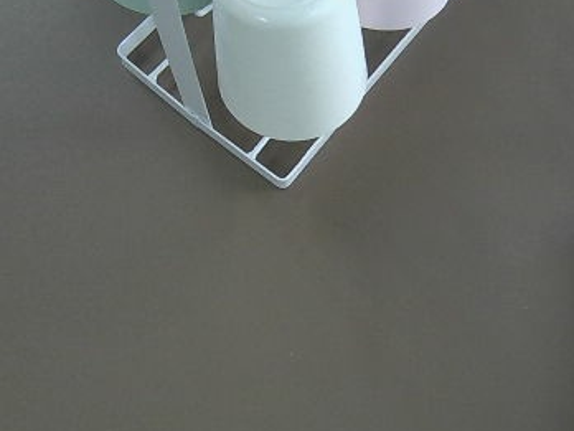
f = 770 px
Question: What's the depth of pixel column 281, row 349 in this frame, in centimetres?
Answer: 44 centimetres

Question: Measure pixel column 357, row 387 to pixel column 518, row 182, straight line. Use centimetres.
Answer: 16 centimetres

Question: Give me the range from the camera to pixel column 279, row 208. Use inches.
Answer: 18 inches

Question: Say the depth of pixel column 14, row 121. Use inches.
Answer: 19 inches

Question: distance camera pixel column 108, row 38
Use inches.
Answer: 19 inches

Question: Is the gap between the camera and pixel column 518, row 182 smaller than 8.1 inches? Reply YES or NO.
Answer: NO

